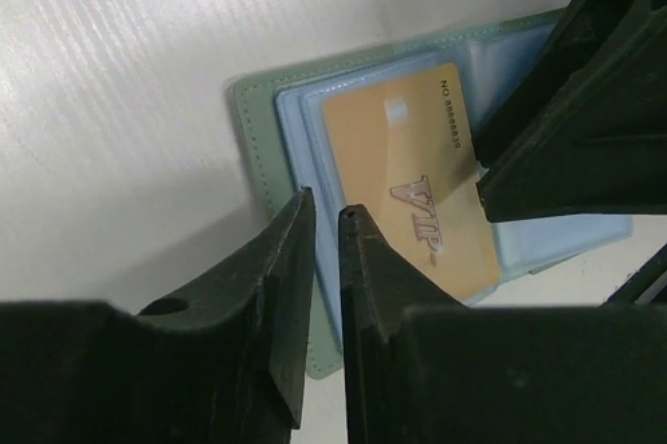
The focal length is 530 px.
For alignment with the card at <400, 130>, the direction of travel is right.
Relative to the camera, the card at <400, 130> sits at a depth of one hundred seventy-eight millimetres.
